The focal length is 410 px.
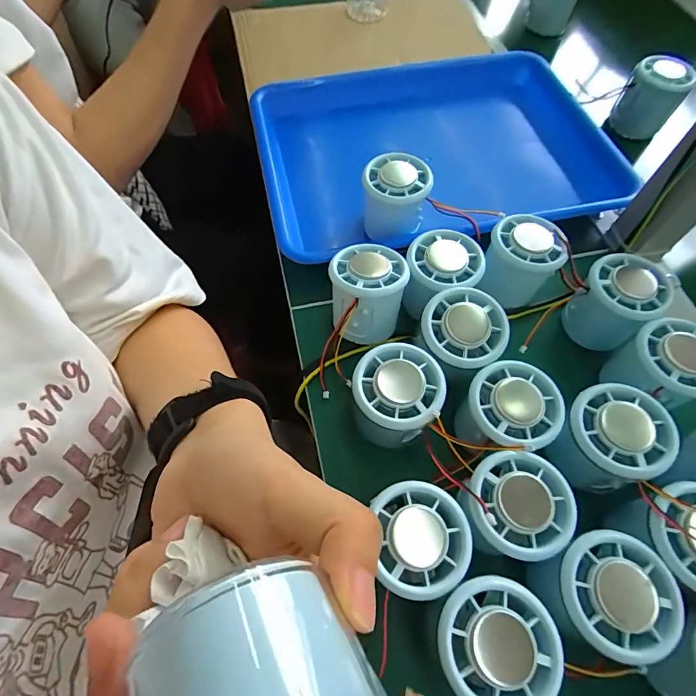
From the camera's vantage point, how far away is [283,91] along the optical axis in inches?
17.43

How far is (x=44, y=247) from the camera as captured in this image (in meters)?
0.226

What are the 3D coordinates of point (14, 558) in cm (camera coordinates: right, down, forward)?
(-16.0, 10.1, 19.5)

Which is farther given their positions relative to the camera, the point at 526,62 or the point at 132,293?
the point at 526,62

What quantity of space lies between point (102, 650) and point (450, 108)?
0.545 meters

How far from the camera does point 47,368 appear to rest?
207 millimetres

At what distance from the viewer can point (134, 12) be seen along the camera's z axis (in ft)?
3.376

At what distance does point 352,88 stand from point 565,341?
351mm

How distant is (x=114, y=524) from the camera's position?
0.266 meters

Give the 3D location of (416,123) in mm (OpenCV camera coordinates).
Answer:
(81, -262, 490)

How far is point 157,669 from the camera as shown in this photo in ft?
0.311

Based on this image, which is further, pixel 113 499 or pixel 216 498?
pixel 113 499

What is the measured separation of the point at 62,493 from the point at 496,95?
544 mm

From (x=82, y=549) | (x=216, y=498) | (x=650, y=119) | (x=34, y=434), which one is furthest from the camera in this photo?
(x=650, y=119)

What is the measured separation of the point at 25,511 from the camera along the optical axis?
199mm

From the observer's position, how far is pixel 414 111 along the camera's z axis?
48.5 cm

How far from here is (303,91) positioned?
1.484 ft

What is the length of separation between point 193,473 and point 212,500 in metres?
0.023

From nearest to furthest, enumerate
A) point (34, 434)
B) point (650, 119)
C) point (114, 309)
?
point (34, 434) < point (114, 309) < point (650, 119)

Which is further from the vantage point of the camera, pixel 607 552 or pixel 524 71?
pixel 524 71

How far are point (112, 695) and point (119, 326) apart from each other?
0.749 feet

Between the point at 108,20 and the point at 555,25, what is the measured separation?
0.990 meters

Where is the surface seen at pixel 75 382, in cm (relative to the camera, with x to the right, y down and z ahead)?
(-14.4, 1.9, 21.8)
